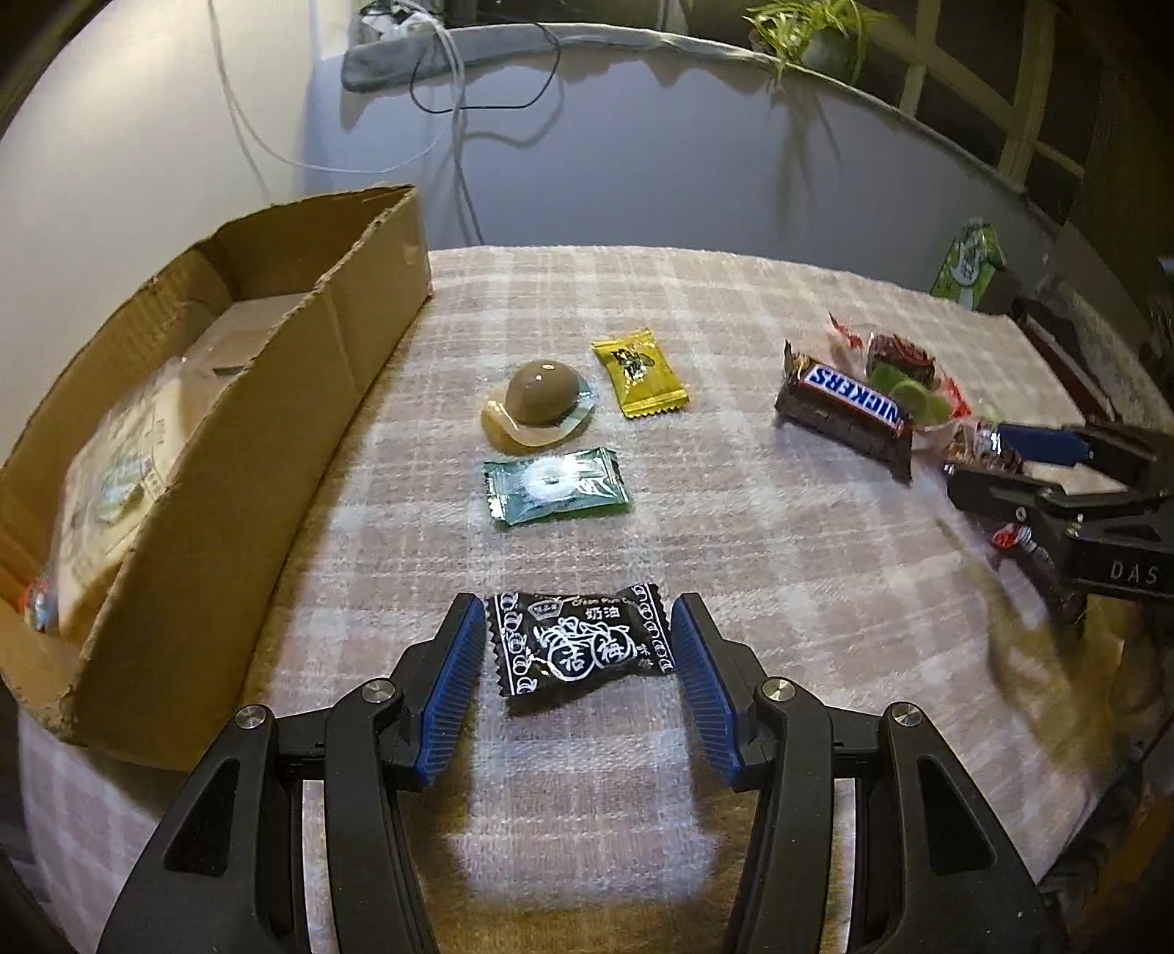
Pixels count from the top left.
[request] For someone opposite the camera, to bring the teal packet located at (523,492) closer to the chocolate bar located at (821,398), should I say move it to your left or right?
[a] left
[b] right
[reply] a
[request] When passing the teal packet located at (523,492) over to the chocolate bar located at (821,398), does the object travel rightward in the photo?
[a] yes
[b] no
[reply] a
